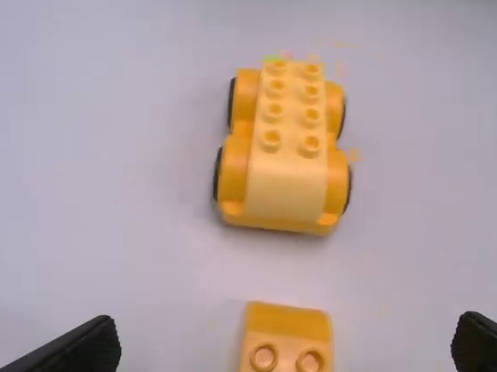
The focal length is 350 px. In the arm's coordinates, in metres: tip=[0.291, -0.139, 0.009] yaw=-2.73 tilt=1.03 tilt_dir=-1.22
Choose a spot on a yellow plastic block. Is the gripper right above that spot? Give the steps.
Yellow plastic block: pixel (287, 354)
Where the gripper would land: (280, 351)
Error right in the picture ≈ 0.002 m
Error up in the picture ≈ -0.001 m
Picture right, in the arm's axes = (cos(yaw), sin(yaw)) = (cos(-2.73), sin(-2.73)) = (-0.916, -0.400)
Picture up, in the arm's axes = (-sin(yaw), cos(yaw)) = (0.400, -0.916)
Move = error right × picture right + error up × picture up = 0.002 × (-0.916, -0.400) + (-0.001) × (0.400, -0.916) = (-0.002, 0.000) m
New position = tip + move = (0.291, -0.139) + (-0.002, 0.000) = (0.289, -0.139) m
Length of the move = √((-0.002)² + 0.000²) = 0.002 m
Lined up (within 0.02 m)? 0.002 < 0.02, so yes
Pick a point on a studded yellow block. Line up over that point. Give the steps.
Studded yellow block: pixel (283, 175)
Where the gripper would land: (280, 351)
Error right in the picture ≈ 0.000 m
Error up in the picture ≈ 0.064 m
Picture right, in the arm's axes = (cos(yaw), sin(yaw)) = (cos(-2.73), sin(-2.73)) = (-0.916, -0.400)
Picture up, in the arm's axes = (-sin(yaw), cos(yaw)) = (0.400, -0.916)
Move = error right × picture right + error up × picture up = 0.000 × (-0.916, -0.400) + 0.064 × (0.400, -0.916) = (0.026, -0.059) m
New position = tip + move = (0.291, -0.139) + (0.026, -0.059) = (0.317, -0.198) m
Length of the move = √(0.026² + (-0.059)²) = 0.064 m
Lined up to begin with (within 0.02 m)? 0.064 ≥ 0.02, so no
